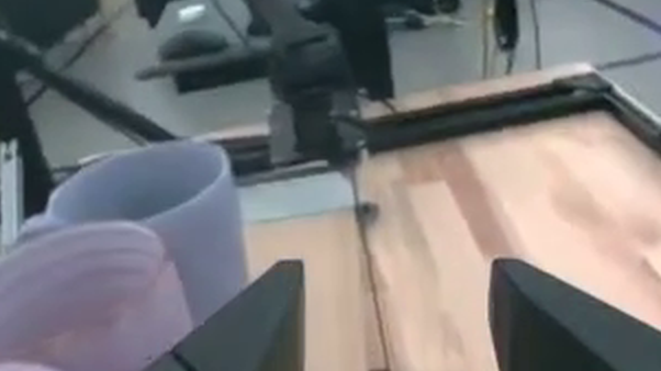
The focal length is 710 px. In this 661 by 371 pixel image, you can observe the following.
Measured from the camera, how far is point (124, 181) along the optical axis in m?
0.37

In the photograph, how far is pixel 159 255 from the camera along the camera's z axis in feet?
0.88

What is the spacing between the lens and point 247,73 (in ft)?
3.92

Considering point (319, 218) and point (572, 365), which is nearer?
point (572, 365)

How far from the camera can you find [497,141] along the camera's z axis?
87.2 cm

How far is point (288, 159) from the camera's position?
88.9 cm

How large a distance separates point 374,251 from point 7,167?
0.47 metres

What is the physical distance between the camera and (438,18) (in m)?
4.34

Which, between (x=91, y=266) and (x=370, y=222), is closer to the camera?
(x=91, y=266)

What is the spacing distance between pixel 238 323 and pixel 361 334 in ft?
0.94

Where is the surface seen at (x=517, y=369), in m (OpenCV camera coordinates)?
(0.024, 0.024, 0.094)

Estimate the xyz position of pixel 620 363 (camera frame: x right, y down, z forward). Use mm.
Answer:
(29, 18, 71)

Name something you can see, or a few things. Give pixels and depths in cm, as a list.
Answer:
- lavender mug (64, 301): 29.2 cm

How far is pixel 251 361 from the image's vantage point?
2.84 inches

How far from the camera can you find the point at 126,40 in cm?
507.3

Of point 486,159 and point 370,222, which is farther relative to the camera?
point 486,159

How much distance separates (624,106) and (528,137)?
0.13m

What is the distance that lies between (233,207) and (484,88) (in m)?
0.72
